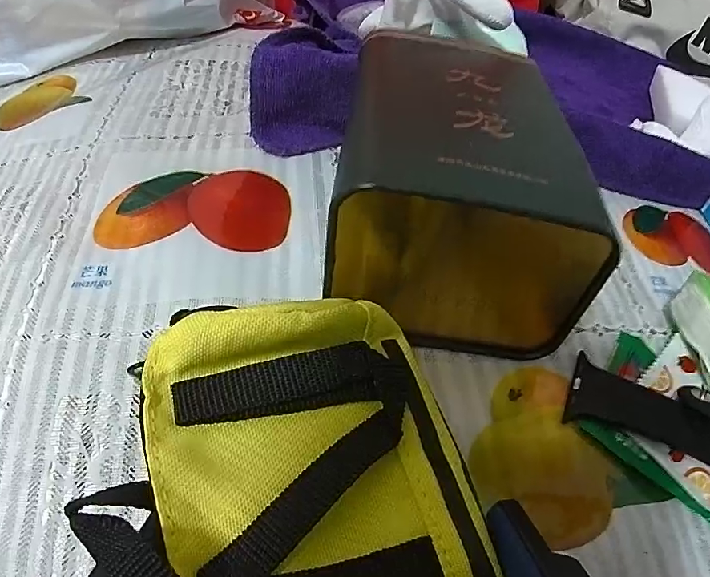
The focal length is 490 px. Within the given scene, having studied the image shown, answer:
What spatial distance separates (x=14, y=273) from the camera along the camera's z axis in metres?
0.168

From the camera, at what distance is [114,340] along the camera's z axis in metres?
0.152

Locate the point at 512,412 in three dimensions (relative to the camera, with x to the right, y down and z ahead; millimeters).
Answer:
(52, 39, 151)

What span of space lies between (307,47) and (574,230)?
0.493 ft

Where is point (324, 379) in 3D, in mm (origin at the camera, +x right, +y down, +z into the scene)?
(-7, 22, 117)

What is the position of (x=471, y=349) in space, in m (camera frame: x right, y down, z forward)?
(0.040, 0.020, 0.164)

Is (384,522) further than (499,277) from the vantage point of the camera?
No

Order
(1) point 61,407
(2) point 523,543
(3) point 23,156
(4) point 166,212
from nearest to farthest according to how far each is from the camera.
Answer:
(2) point 523,543, (1) point 61,407, (4) point 166,212, (3) point 23,156

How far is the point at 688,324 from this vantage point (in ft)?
0.560

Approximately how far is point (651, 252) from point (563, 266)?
129 mm

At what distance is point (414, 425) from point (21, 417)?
0.124 m

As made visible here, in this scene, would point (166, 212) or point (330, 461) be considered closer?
point (330, 461)

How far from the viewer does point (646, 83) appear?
36.4 centimetres

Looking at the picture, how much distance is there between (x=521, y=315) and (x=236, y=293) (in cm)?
9.6

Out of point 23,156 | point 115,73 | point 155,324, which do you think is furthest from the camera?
point 115,73

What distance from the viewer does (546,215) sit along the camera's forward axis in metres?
0.118

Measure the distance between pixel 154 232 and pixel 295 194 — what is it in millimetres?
61

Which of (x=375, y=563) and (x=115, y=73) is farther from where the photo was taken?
(x=115, y=73)

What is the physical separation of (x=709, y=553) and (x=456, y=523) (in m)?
0.108

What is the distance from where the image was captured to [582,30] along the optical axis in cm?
36.5

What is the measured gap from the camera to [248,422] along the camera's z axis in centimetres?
10.9

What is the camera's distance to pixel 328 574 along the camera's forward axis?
90 mm

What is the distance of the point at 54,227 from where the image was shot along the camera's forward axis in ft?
0.610
